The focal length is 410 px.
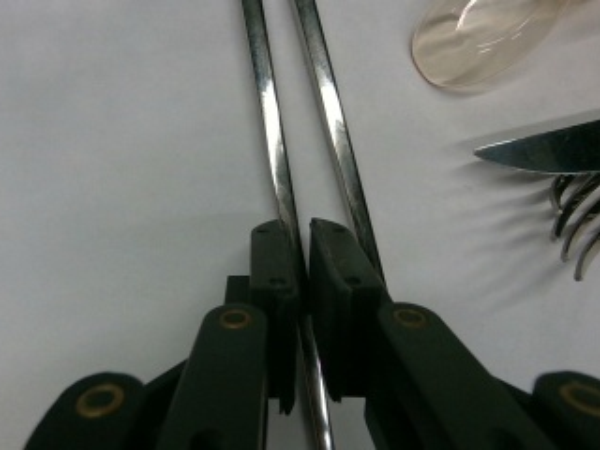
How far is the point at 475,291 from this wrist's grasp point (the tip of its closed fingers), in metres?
0.049

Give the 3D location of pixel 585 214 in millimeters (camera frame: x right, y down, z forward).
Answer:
(79, -3, 120)

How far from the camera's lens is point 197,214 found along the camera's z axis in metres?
0.108

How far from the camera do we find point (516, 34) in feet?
0.411

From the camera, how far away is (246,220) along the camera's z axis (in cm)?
11.0

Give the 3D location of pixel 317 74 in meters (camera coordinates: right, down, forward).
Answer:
(0.005, -0.043, 0.117)

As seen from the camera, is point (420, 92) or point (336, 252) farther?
point (420, 92)

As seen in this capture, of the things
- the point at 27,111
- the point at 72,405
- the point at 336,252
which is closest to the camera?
the point at 72,405

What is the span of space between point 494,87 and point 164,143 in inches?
3.77

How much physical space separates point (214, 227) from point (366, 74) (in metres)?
0.061

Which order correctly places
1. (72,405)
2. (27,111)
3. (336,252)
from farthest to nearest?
1. (27,111)
2. (336,252)
3. (72,405)

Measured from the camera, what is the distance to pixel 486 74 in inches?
4.83

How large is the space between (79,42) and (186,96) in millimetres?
34

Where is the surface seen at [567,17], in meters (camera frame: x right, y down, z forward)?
(0.079, -0.062, 0.128)

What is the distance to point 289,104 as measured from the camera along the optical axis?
0.377 ft

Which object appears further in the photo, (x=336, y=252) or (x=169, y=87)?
(x=169, y=87)

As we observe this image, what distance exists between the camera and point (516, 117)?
12.2cm

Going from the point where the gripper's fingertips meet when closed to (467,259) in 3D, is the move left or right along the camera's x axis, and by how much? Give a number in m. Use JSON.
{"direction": "right", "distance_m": 0.046}

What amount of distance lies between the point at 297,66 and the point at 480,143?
2.23 inches

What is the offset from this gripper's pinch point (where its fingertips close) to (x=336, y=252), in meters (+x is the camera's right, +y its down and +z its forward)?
(0.008, -0.002, -0.030)

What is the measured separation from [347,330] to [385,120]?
2.68 inches

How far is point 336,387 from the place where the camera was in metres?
0.075

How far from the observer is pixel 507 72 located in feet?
0.405

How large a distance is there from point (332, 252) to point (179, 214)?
4.7 centimetres

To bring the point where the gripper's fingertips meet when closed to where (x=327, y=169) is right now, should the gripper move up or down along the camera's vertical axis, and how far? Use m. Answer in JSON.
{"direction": "up", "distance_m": 0.023}

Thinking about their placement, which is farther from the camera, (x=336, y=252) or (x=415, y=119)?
(x=415, y=119)

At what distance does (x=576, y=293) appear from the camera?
0.391 ft
